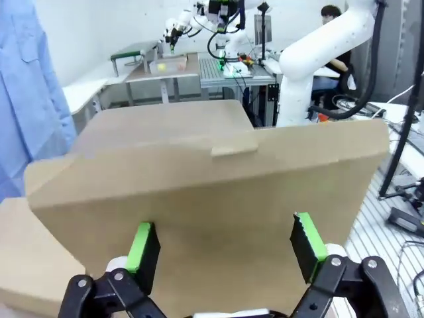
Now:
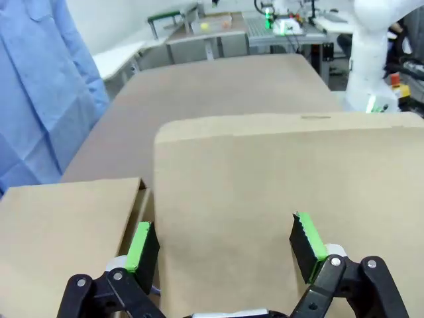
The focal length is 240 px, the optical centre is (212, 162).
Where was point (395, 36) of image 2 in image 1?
[339, 75]
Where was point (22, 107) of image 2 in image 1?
[14, 135]
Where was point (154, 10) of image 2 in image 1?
[116, 48]
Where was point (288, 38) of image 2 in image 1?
[236, 80]
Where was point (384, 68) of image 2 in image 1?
[307, 110]
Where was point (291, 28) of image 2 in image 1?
[240, 70]
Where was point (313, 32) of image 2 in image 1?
[261, 73]
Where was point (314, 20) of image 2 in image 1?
[263, 61]
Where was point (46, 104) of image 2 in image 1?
[30, 134]
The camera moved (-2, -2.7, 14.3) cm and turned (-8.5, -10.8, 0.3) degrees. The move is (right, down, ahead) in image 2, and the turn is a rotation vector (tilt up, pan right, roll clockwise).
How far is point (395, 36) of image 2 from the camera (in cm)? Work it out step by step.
Match in image 1: (339, 75)
Lens distortion: too large to triangulate
Estimated depth ≈ 127.9 cm
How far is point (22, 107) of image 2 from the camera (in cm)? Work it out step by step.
Match in image 1: (14, 135)
Lens distortion: too large to triangulate
Estimated depth ≈ 34.3 cm
